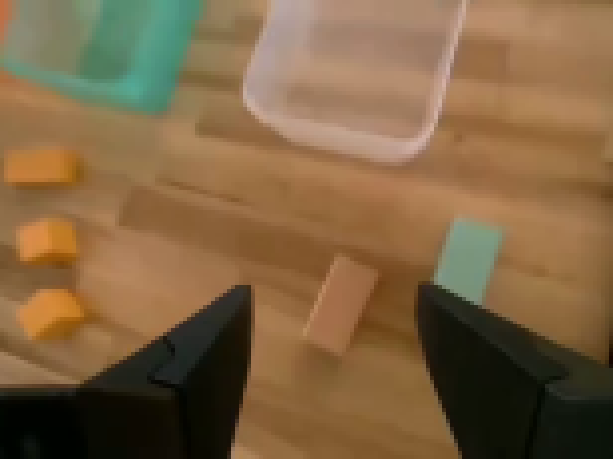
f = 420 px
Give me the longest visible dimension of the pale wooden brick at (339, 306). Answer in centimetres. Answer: I'd put the pale wooden brick at (339, 306) at 6.2 cm.
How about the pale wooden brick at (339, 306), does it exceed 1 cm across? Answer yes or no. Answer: Yes
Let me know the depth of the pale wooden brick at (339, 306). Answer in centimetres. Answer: 28.4 cm, roughly.
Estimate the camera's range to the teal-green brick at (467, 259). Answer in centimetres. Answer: Estimated at 26.4 cm.
